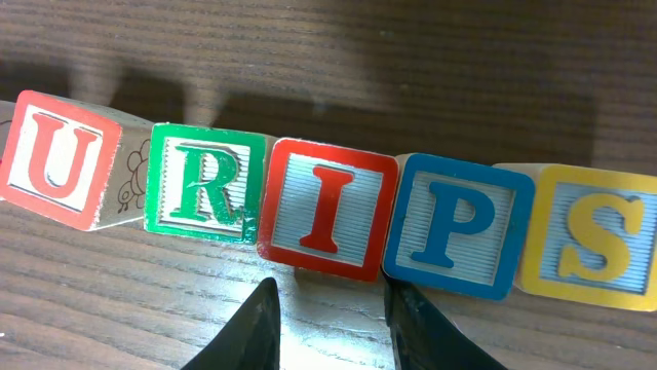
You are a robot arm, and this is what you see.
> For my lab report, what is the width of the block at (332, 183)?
Roughly 1.2 inches.
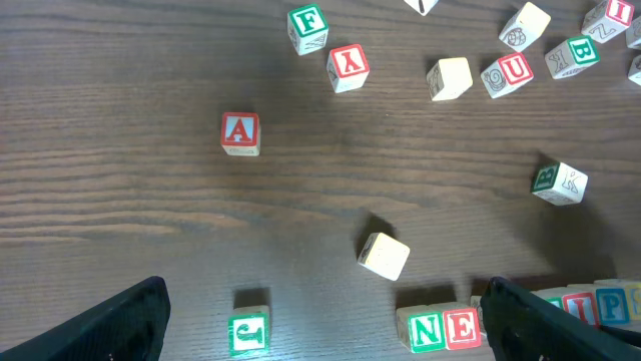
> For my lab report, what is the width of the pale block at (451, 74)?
Roughly 1.6 inches.
